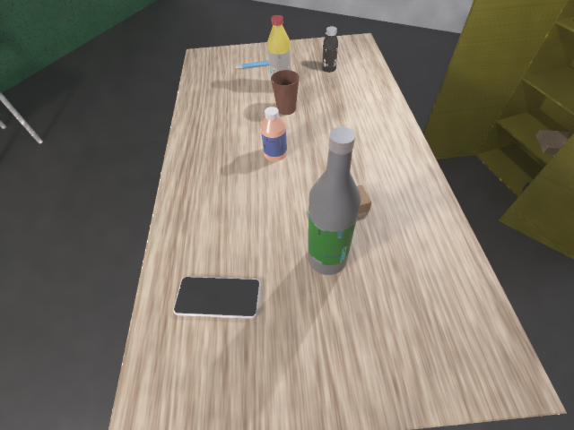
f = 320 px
Along the camera's viewing axis, the bottle at (334, 207) is 43 centimeters out.
Of the phone at (218, 297) and the cup at (285, 91), the shallower in depth is the phone.
The picture puts the spot at (262, 216) at a depth of 68 centimeters.
The distance between the lens and the spot at (486, 72) is 141 centimeters.
